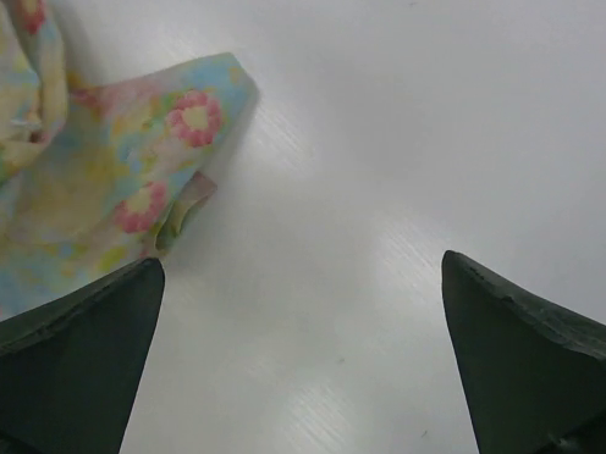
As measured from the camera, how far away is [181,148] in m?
0.358

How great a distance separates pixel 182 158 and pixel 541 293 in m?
0.305

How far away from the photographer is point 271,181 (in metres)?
0.410

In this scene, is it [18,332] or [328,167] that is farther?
[328,167]

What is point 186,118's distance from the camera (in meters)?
0.359

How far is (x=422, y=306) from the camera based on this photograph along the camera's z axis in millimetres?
399

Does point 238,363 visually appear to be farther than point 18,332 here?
Yes

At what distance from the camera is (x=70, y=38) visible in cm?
43.1

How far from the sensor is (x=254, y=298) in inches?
16.13

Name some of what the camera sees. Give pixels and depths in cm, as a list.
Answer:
- floral skirt (59,170): 37.8 cm

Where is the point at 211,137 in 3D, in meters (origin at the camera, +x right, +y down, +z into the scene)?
(-0.071, -0.071, 0.379)

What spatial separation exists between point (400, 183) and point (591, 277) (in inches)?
6.86

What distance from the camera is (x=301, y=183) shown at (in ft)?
1.340

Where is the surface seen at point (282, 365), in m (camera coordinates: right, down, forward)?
(-0.017, 0.115, 0.407)

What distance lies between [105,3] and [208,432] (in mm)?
388

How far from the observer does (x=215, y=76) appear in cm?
39.7

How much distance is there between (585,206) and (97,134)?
40.6 centimetres
